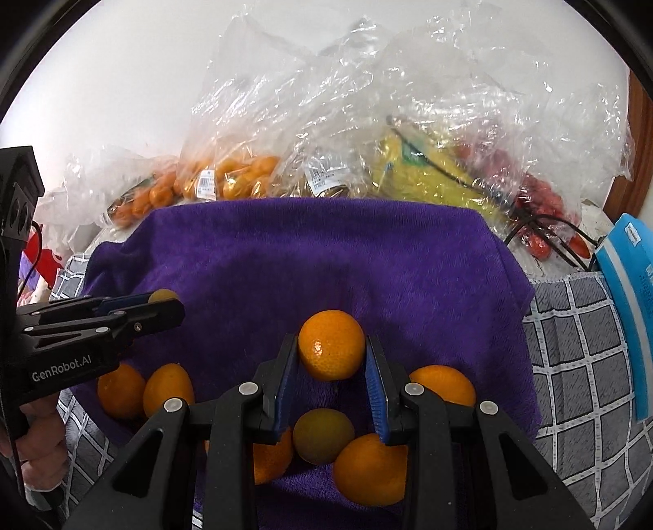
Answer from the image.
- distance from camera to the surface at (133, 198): 291 millimetres
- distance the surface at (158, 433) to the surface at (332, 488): 81 millimetres
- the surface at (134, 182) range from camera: 260 millimetres
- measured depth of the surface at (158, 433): 49 millimetres
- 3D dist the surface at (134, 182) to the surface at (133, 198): 44 millimetres
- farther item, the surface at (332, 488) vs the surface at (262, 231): the surface at (262, 231)
